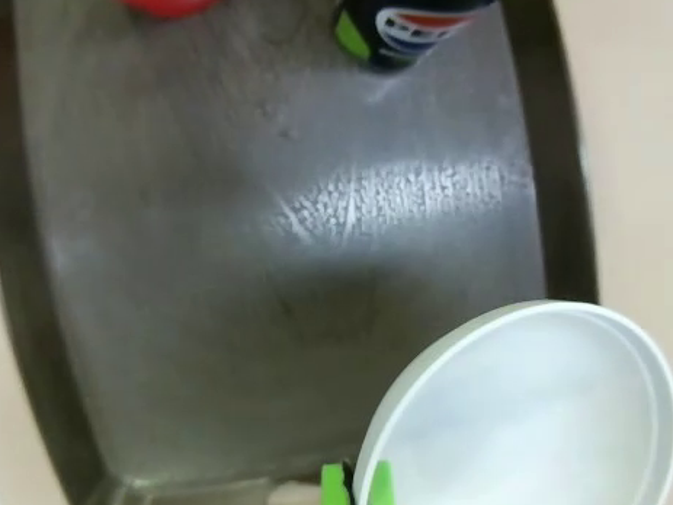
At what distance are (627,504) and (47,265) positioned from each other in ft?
0.87

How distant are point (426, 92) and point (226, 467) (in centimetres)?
21.5

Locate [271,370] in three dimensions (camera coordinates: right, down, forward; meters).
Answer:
(-0.032, 0.057, 0.252)

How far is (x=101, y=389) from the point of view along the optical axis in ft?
0.77

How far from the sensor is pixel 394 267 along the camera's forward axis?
0.838 ft

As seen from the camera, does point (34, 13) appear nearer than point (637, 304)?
Yes

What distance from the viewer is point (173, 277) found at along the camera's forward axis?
23.6 cm

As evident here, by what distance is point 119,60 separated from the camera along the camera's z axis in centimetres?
22.0

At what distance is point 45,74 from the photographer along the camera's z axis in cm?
21.3

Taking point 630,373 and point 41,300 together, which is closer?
point 630,373

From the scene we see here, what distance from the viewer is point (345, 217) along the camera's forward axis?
248mm

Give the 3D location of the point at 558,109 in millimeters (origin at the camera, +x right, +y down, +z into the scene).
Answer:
(120, -79, 262)

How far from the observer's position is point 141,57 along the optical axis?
0.728ft

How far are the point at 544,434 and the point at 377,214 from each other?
13.1cm

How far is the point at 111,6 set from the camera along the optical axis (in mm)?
216

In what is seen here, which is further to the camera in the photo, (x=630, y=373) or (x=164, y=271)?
(x=164, y=271)

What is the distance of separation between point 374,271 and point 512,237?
0.08 metres

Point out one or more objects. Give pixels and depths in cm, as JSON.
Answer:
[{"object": "tray", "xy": [239, 299], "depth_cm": 24.4}, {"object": "bowl", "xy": [542, 430], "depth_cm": 15.5}]
